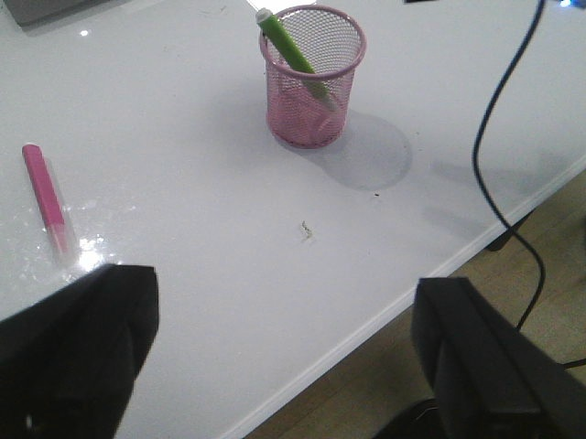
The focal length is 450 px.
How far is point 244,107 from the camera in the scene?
1.526ft

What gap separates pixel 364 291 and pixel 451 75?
273mm

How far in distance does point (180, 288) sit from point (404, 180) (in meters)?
0.23

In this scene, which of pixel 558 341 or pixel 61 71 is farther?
pixel 558 341

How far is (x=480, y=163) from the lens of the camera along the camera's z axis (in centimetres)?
44.1

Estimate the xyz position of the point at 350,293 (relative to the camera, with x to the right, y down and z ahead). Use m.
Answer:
(0.047, 0.078, 0.371)

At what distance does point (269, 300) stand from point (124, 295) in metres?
0.28

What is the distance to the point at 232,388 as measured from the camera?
0.33 meters

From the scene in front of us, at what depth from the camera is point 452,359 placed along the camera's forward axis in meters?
0.08

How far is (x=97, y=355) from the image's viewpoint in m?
0.08

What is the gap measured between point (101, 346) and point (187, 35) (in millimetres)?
492

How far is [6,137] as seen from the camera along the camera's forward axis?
17.18 inches

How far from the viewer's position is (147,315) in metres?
0.10

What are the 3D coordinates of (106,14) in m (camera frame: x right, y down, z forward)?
(-0.218, -0.215, 0.527)

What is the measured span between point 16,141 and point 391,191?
36.2cm

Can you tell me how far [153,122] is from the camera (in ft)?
1.48

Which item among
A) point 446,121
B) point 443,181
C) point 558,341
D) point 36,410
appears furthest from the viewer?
point 558,341

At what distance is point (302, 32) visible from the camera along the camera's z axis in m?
0.41

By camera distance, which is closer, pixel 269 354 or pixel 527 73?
pixel 269 354

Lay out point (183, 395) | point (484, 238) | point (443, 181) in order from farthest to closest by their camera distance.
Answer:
point (443, 181)
point (484, 238)
point (183, 395)

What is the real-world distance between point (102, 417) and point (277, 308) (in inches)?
11.45

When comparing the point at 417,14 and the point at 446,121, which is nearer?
the point at 446,121

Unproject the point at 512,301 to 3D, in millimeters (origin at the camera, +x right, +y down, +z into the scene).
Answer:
(553, 259, 1145)
